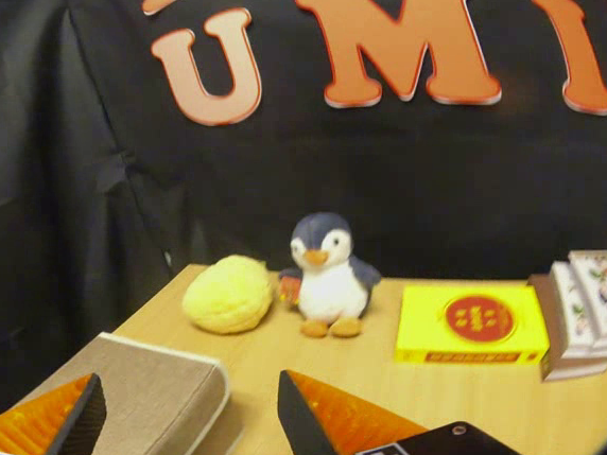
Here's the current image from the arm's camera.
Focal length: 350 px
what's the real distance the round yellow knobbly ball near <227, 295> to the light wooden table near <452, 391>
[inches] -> Approximately 16.2 inches.
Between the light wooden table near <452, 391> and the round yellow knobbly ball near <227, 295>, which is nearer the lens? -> The light wooden table is the nearer one.
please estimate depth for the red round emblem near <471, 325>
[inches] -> That's 19.9 inches.
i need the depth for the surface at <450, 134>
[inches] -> Roughly 24.2 inches from the viewpoint.
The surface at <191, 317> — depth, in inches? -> Approximately 22.6 inches.
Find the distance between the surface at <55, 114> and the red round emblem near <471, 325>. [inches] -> I get 47.6 inches.
